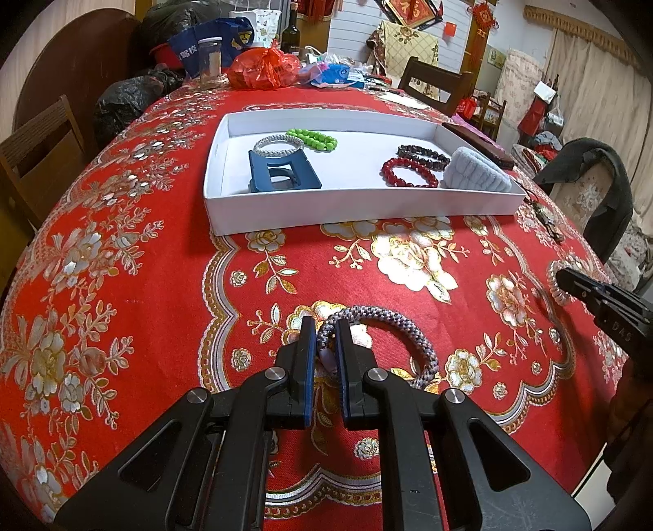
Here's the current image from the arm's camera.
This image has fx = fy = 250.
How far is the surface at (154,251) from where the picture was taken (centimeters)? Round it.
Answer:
About 16 centimeters.
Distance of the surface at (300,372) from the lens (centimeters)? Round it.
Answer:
About 8 centimeters.
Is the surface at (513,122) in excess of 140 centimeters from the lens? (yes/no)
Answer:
Yes.
